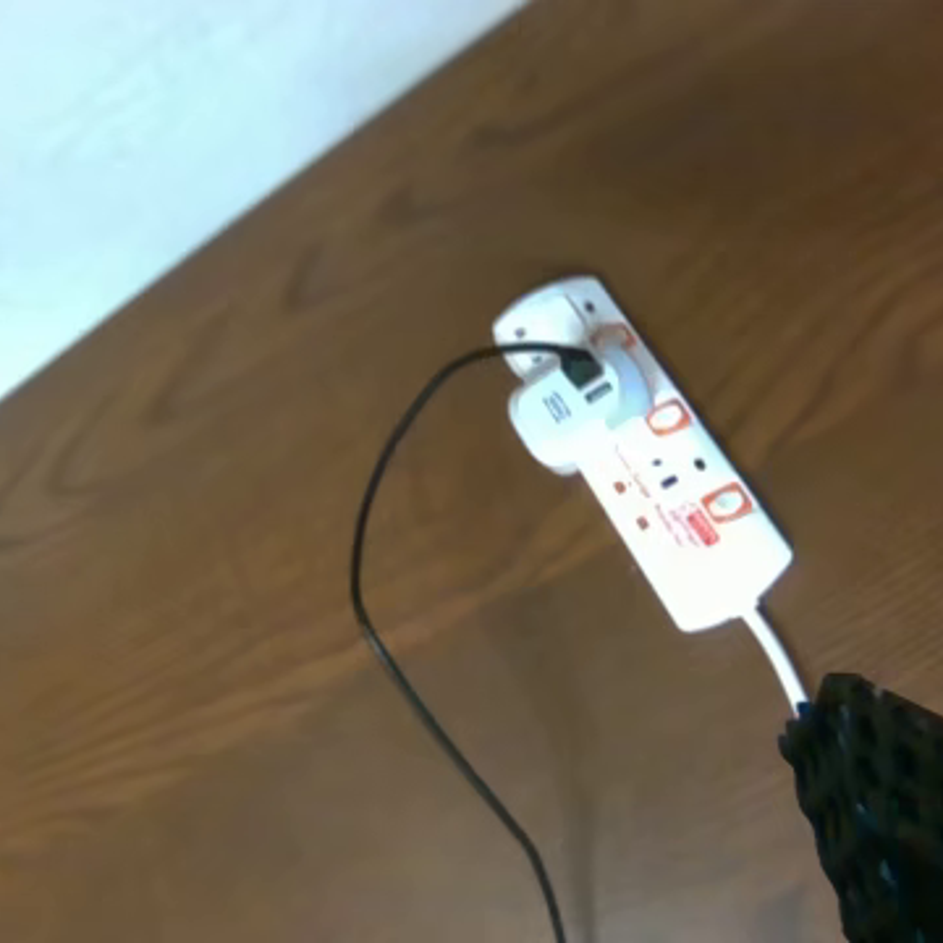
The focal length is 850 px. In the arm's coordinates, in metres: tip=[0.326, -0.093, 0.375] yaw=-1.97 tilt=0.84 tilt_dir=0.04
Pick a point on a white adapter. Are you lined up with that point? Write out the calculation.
White adapter: at (606, 420)
Going straight down, the gripper lands at: (684, 752)
Gap right in the picture ≈ -0.013 m
Gap up in the picture ≈ 0.159 m
Picture right, in the arm's axes = (cos(yaw), sin(yaw)) = (cos(-1.97), sin(-1.97)) = (-0.389, -0.921)
Picture up, in the arm's axes = (-sin(yaw), cos(yaw)) = (0.921, -0.389)
Move = gap right × picture right + gap up × picture up = -0.013 × (-0.389, -0.921) + 0.159 × (0.921, -0.389) = (0.151, -0.050) m
Target = tip + move = (0.326, -0.093) + (0.151, -0.050) = (0.477, -0.143) m
Length of the move = √(0.151² + (-0.050)²) = 0.159 m
Lined up (within 0.02 m)? 0.159 ≥ 0.02, so no
